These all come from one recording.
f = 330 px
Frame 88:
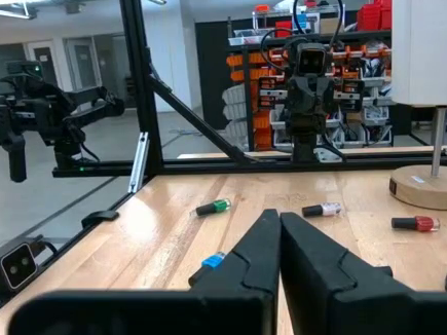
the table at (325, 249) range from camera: 0.07 metres
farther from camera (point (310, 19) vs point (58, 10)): point (58, 10)
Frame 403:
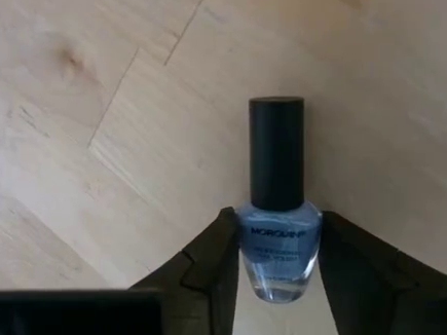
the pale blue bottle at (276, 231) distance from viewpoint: 0.08 metres
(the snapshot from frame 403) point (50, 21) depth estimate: 0.09 metres
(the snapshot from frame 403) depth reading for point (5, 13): 0.10 metres
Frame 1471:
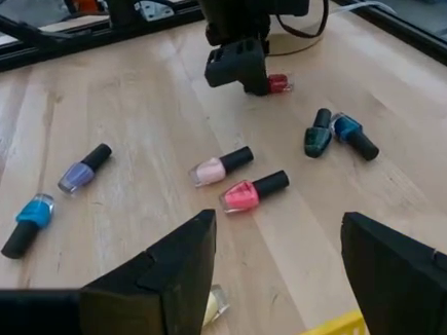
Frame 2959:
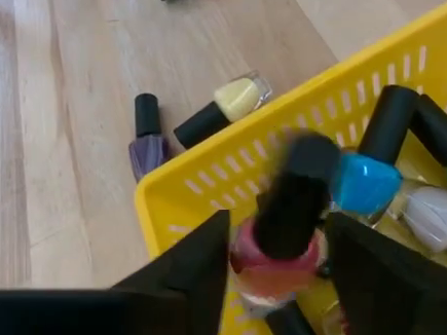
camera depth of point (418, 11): 0.18 metres
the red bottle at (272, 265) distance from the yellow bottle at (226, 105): 0.12 metres
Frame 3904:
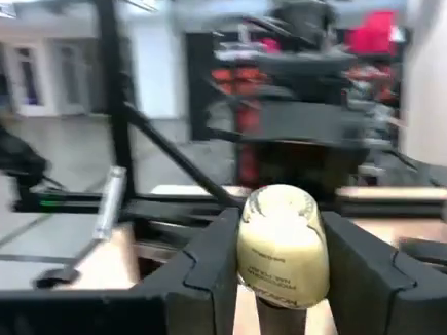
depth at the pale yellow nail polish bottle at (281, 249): 0.08 metres
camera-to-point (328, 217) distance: 0.10 metres
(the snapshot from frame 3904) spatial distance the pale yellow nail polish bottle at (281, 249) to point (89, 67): 5.67 metres
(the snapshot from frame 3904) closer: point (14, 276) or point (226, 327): point (226, 327)
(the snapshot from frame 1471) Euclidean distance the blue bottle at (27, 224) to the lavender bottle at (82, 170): 0.07 metres
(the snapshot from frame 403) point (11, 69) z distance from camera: 0.10 metres
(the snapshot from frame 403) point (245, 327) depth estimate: 0.10 metres
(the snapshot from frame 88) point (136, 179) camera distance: 0.74 metres
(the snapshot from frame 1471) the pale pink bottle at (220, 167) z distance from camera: 0.31 metres
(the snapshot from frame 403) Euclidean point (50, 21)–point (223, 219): 0.07 metres
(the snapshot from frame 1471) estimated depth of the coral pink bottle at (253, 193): 0.28 metres
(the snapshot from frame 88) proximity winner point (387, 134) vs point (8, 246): point (8, 246)
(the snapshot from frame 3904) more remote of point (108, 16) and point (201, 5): point (201, 5)
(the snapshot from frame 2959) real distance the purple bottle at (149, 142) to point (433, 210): 0.15 metres
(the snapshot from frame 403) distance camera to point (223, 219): 0.09 metres
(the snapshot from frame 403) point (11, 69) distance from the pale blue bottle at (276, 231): 0.09 metres
